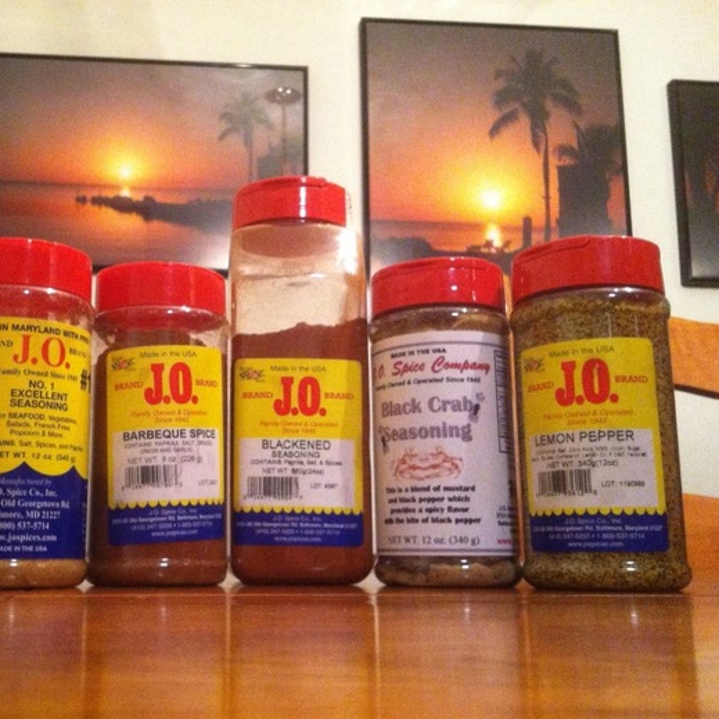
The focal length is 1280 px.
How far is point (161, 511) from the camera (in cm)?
52.0
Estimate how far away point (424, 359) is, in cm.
54.0
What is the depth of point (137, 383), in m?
0.531
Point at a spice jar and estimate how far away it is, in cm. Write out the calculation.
Location: (298, 387)
Endpoints: (293, 179), (304, 581)
Size in the image = √((304 − 293)² + (581 − 179)²) = 402 px
Real size ≈ 17.2 cm
Depth = focal length × real size ÷ size in the image = 1280 × 17.2 ÷ 402 = 54.8 cm
